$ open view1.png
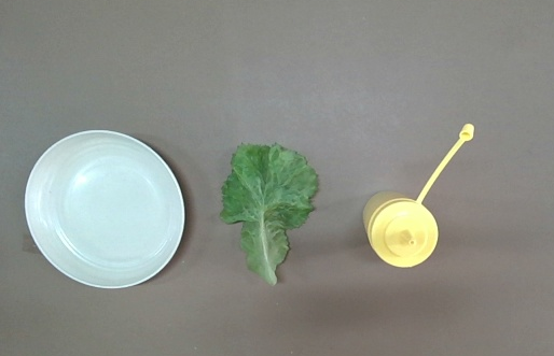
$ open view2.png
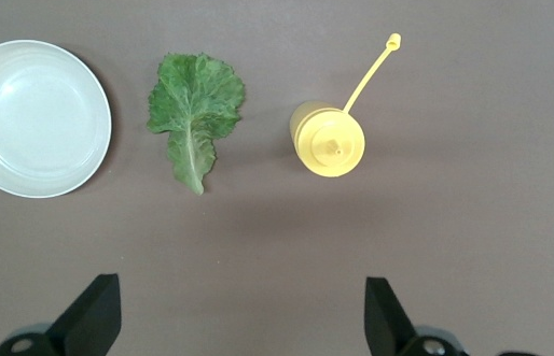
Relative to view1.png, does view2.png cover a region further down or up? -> down
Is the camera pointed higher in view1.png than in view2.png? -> yes
